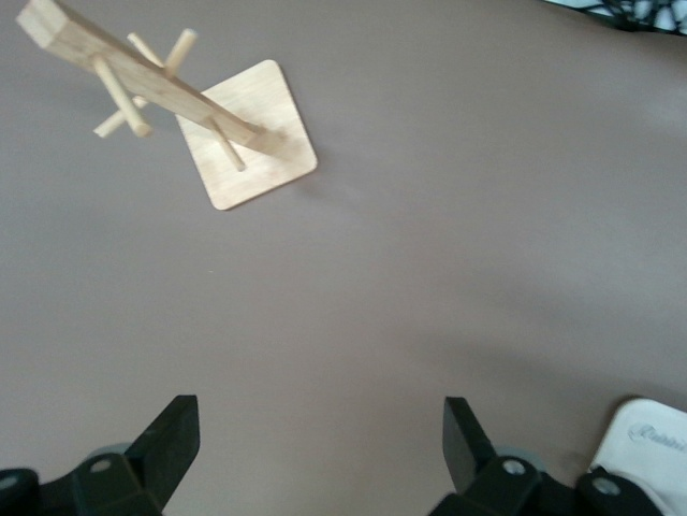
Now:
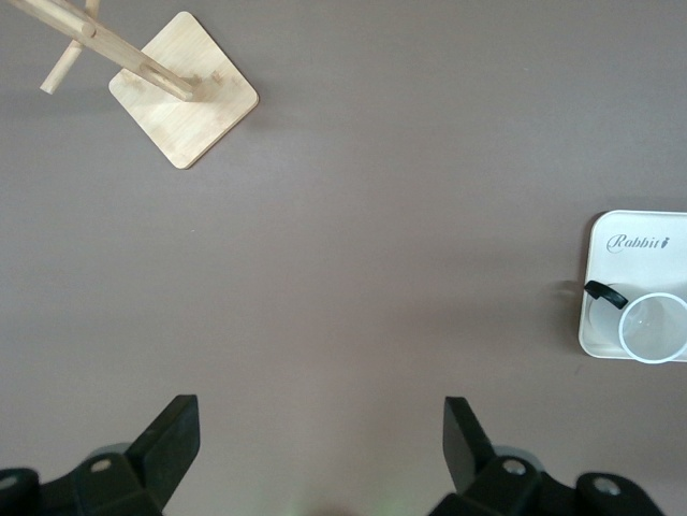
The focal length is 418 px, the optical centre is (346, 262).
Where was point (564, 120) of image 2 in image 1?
[625, 285]
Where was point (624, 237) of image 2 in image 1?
[655, 426]
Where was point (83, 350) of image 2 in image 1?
[70, 351]
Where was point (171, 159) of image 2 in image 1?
[212, 197]
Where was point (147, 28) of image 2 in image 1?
[230, 64]
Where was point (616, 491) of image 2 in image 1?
on the gripper
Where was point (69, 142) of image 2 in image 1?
[121, 149]
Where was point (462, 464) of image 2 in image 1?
on the gripper
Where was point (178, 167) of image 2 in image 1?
[217, 207]
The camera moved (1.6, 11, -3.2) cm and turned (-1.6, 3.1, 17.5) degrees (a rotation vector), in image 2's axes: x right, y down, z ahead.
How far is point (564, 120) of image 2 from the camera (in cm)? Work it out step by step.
Match in image 1: (625, 285)
Lens distortion: small
Corrected for the turn = (625, 285) rotated by (1.6, -3.1, -17.5) degrees = (587, 194)
Shift in y = 194 − 120 = 74 px
Pixels from centre = 194 − 262 = -68 px
Depth = (focal length × move down − pixels from centre × move ahead) ÷ shift = (418 × 11 − (-68) × (-3.2)) ÷ 74 = (4598 − 217.6) ÷ 74 = 4380.4 ÷ 74 = 59.2 cm
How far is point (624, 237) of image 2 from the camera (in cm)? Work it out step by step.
Match in image 1: (655, 426)
Lens distortion: small
Corrected for the turn = (655, 426) rotated by (1.6, -3.1, -17.5) degrees = (651, 315)
Shift in y = 315 − 237 = 78 px
Pixels from centre = 315 − 262 = 53 px
Depth = (focal length × move down − pixels from centre × move ahead) ÷ shift = (418 × 11 − 53 × (-3.2)) ÷ 78 = (4598 − (-169.6)) ÷ 78 = 4767.6 ÷ 78 = 61.1 cm
